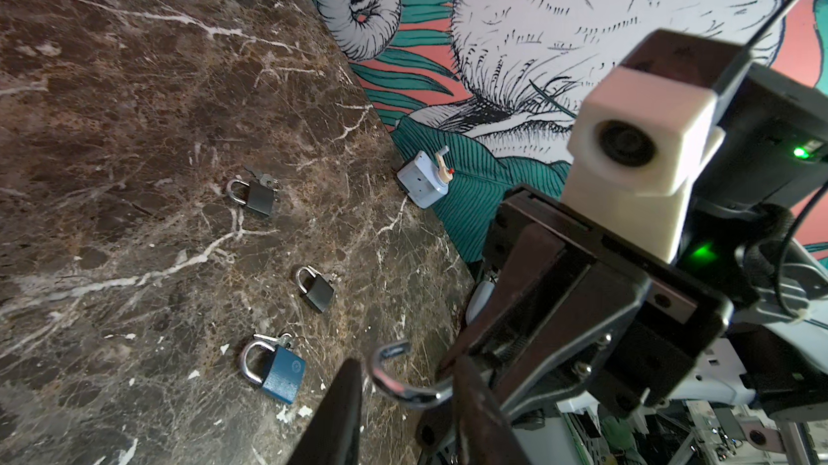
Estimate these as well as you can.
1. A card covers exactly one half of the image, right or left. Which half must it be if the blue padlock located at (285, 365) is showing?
Right
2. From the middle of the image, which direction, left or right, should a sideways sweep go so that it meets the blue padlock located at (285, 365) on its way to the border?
Left
